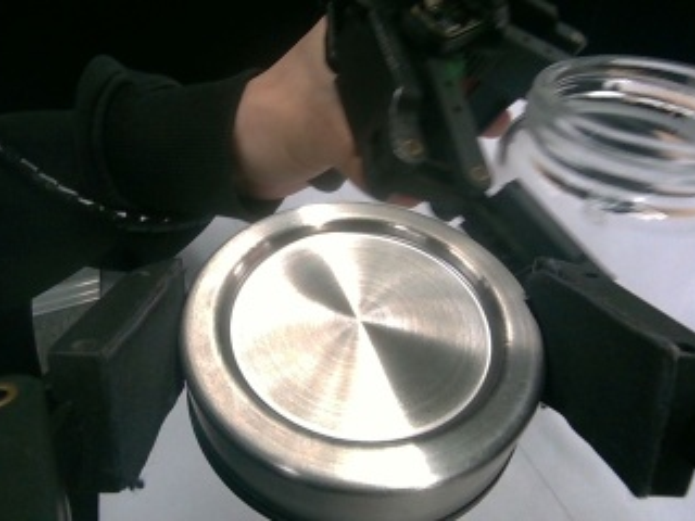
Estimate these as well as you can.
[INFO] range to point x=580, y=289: 0.083 metres.
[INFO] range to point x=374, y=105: 0.139 metres.
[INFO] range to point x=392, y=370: 0.081 metres.
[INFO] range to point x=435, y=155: 0.146 metres.
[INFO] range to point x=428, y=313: 0.090 metres.
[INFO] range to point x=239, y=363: 0.079 metres.
